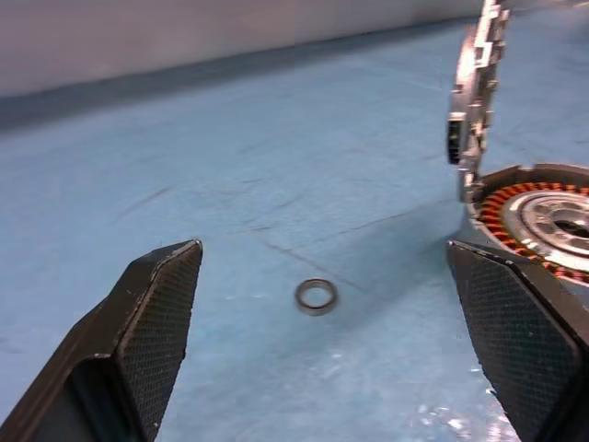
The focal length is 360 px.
[request] Distance from camera: which is greater, pixel (448, 226) or pixel (437, 306)? Return JSON.
[reply] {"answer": "pixel (448, 226)"}
[request] Would pixel (475, 254) be farther from the viewpoint than pixel (573, 195)? Return JSON.
[reply] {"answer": false}
[request] Say the depth of pixel (126, 187). Use centimeters. Return JSON.
[reply] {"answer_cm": 27.8}
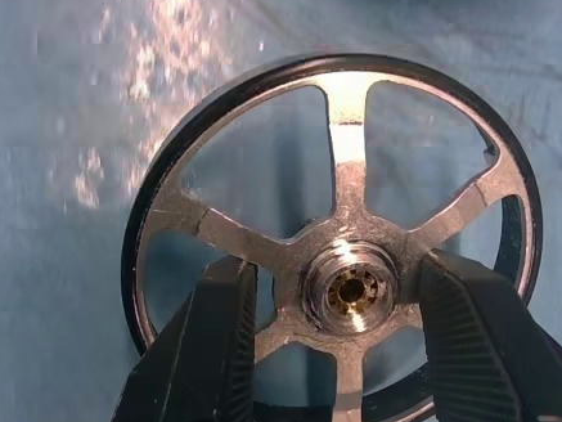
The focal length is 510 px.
[request] Distance from camera: which is greater, pixel (311, 407) or the rotor at (335, 286)? Return JSON.
[reply] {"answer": "pixel (311, 407)"}
[request] Would pixel (542, 345) be farther from the viewpoint than pixel (102, 171)? Return JSON.
[reply] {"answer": false}
[request] Say the depth of pixel (356, 9). Use centimeters. Return JSON.
[reply] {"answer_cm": 14.0}
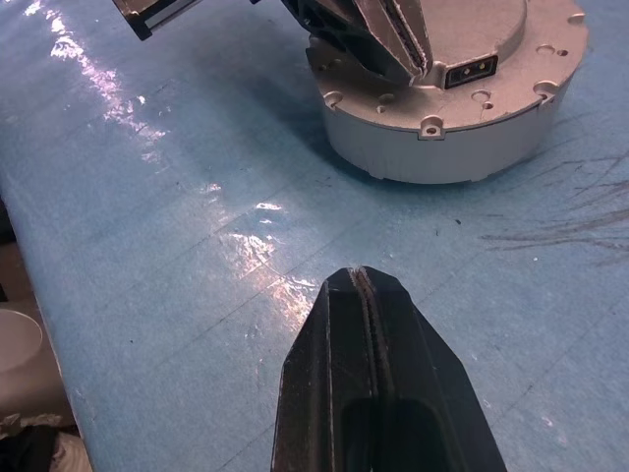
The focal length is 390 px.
[request] Distance from camera: which is greater, the motor housing at (432, 147) or pixel (508, 458)? Return JSON.
[reply] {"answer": "motor housing at (432, 147)"}
[request] Would pixel (59, 75) be farther from the viewpoint than pixel (332, 90)? Return JSON.
[reply] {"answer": true}
[request] Say the depth of pixel (117, 339). Use centimeters. Return JSON.
[reply] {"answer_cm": 14.4}
